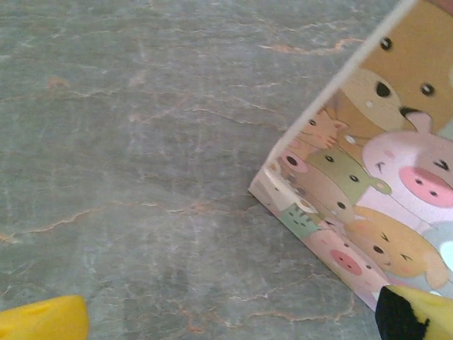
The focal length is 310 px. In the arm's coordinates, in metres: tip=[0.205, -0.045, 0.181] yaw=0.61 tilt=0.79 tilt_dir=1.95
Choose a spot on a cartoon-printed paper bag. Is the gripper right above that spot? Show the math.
Cartoon-printed paper bag: at (372, 178)
Where the gripper would land: (188, 293)
Gap right in the image ≈ 0.087 m
Gap up in the image ≈ 0.060 m
Image right, in the arm's axes = (cos(yaw), sin(yaw)) = (cos(0.61), sin(0.61)) = (0.820, 0.573)
Image up, in the arm's axes = (-sin(yaw), cos(yaw)) = (-0.573, 0.820)
Move = gap right × image right + gap up × image up = 0.087 × (0.820, 0.573) + 0.060 × (-0.573, 0.820) = (0.037, 0.099) m
Goal = tip + move = (0.205, -0.045) + (0.037, 0.099) = (0.242, 0.054) m
Distance to move = √(0.037² + 0.099²) = 0.106 m
Lined up (within 0.02 m)? 0.106 ≥ 0.02, so no
